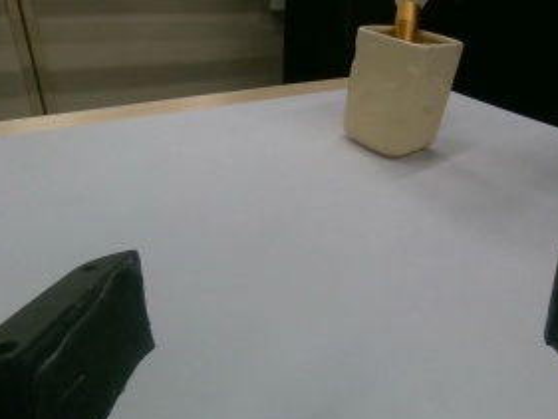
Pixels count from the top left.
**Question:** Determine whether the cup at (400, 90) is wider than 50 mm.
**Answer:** yes

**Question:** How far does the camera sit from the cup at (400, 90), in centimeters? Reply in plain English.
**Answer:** The z-distance from the camera to the cup at (400, 90) is 39.1 cm.

